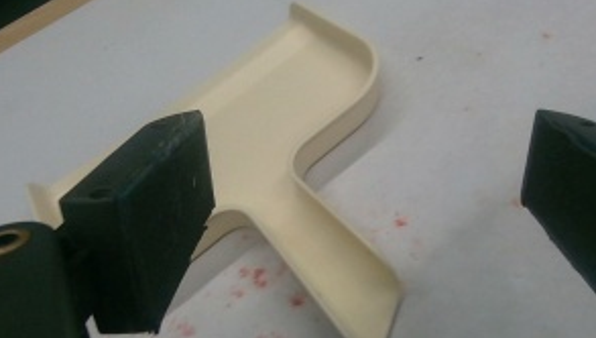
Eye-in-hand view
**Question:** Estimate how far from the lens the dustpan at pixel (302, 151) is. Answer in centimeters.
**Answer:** Depth: 20.2cm.

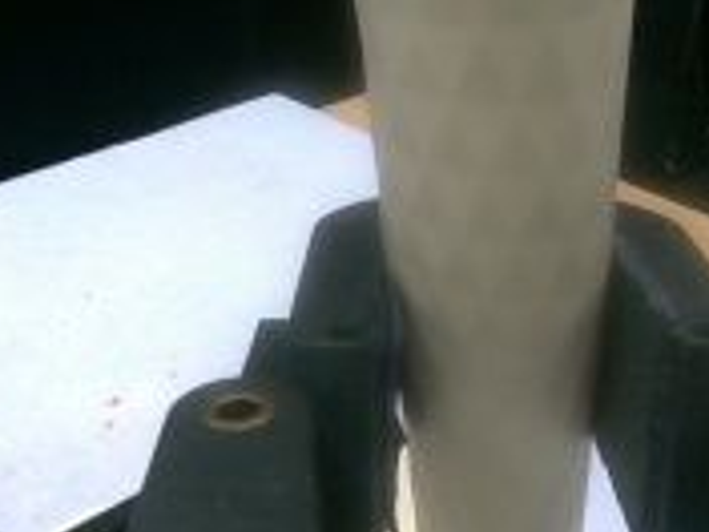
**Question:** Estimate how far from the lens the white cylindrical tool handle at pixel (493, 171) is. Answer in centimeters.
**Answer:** Depth: 7.6cm.

